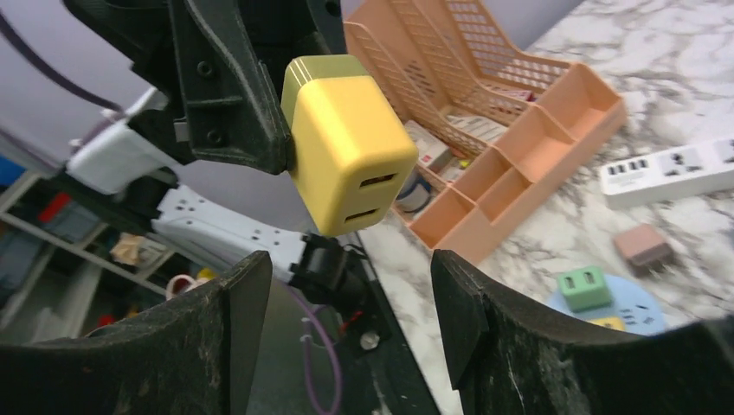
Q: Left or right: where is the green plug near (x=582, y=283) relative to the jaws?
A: right
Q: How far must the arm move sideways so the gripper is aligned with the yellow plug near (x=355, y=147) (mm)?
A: 3 millimeters right
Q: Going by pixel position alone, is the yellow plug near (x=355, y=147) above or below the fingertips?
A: above
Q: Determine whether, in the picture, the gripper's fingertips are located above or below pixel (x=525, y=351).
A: above
